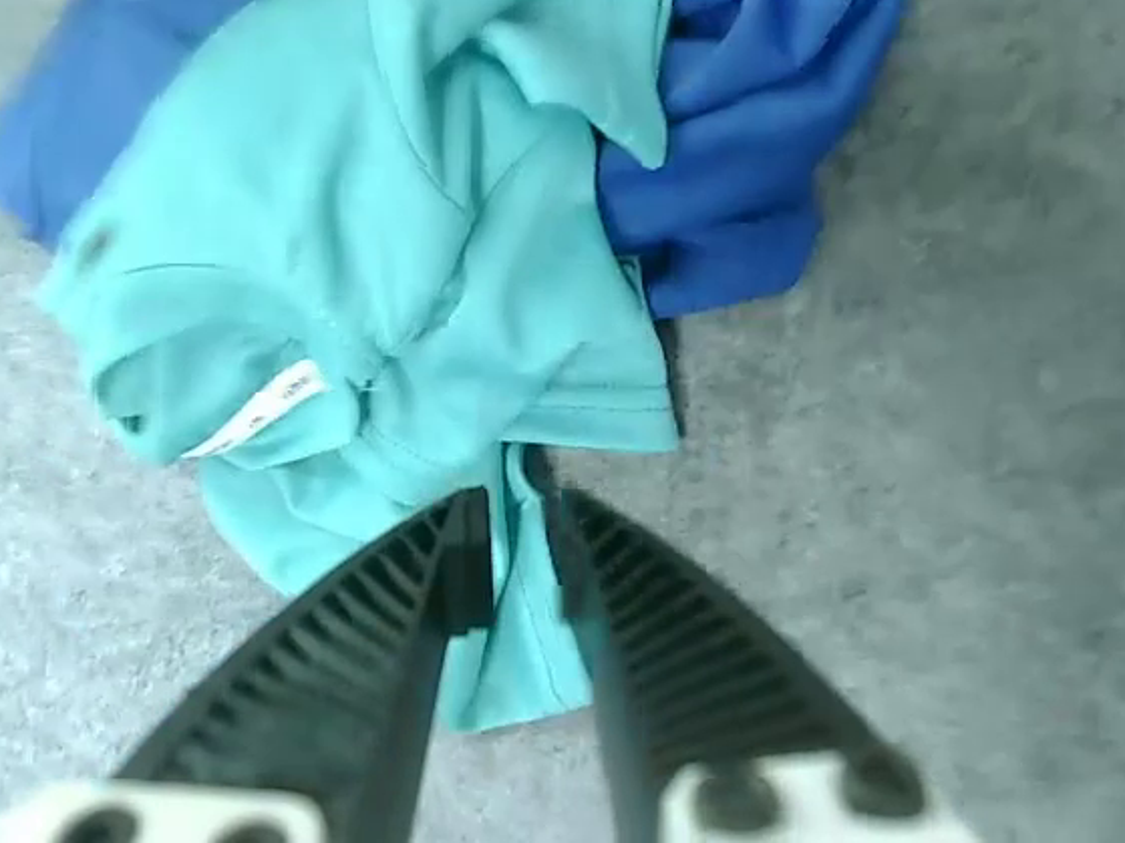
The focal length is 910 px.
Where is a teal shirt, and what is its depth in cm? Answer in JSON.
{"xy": [351, 200], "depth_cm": 19.7}
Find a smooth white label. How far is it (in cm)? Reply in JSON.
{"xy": [300, 381], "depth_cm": 22.4}
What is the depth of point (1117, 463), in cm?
23.6
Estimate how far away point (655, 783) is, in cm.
7.9
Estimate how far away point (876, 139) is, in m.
0.248
